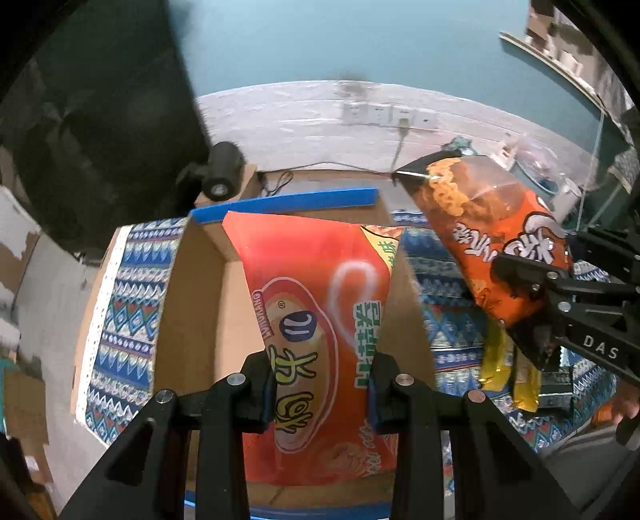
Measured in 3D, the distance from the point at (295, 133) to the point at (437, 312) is 78.6cm.
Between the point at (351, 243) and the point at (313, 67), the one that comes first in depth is the point at (351, 243).
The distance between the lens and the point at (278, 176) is 95.8cm.
